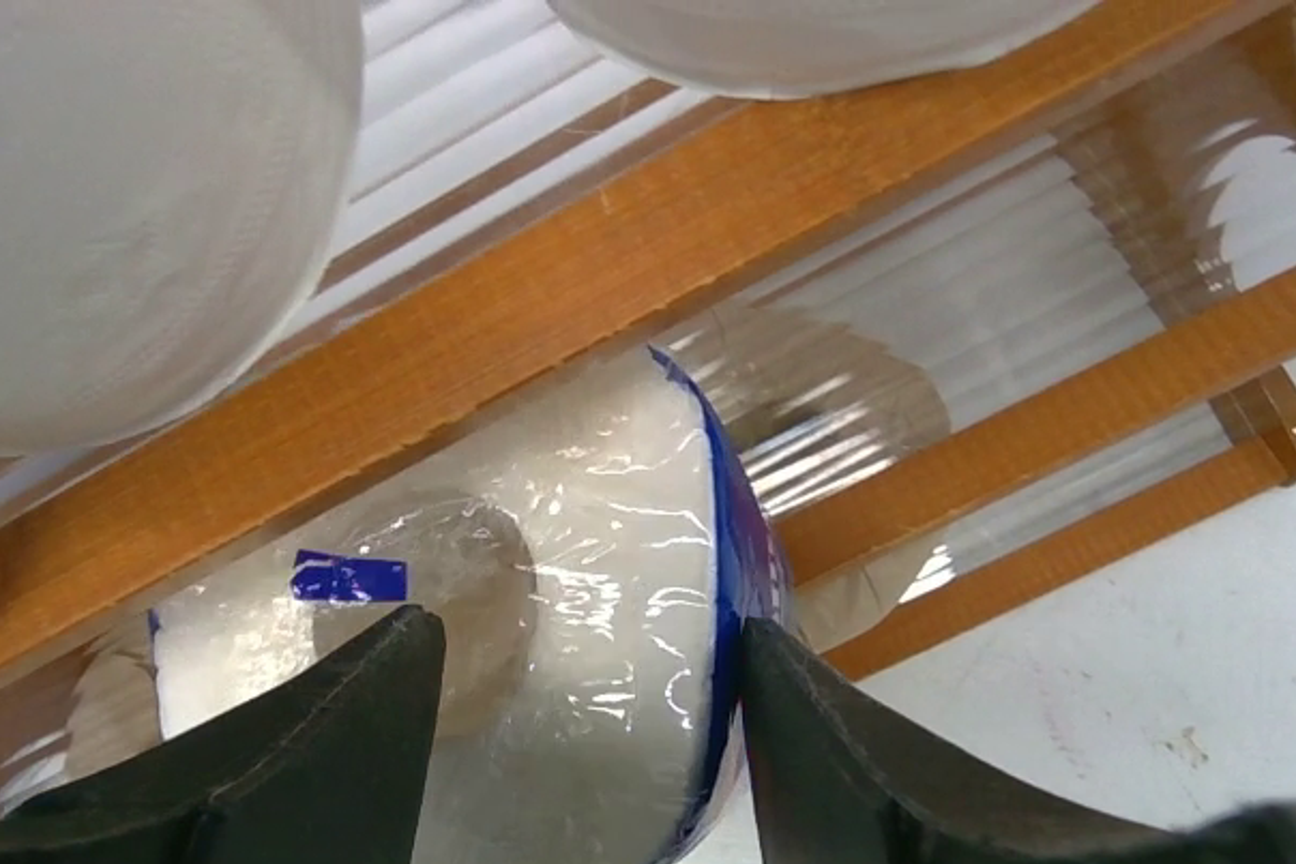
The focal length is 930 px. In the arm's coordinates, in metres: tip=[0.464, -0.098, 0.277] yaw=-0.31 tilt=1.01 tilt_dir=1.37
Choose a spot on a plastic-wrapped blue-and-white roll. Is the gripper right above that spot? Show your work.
Plastic-wrapped blue-and-white roll: pixel (573, 534)
Where the gripper would land: (585, 631)
Error right in the picture ≈ 0.000 m
Error up in the picture ≈ 0.015 m
Picture right, in the arm's axes = (cos(yaw), sin(yaw)) = (cos(-0.31), sin(-0.31)) = (0.952, -0.305)
Picture up, in the arm's axes = (-sin(yaw), cos(yaw)) = (0.305, 0.952)
Move = error right × picture right + error up × picture up = 0.000 × (0.952, -0.305) + 0.015 × (0.305, 0.952) = (0.005, 0.014) m
Target = tip + move = (0.464, -0.098) + (0.005, 0.014) = (0.469, -0.084) m
Length of the move = √(0.005² + 0.014²) = 0.015 m
Lined up (within 0.02 m)? 0.015 < 0.02, so yes
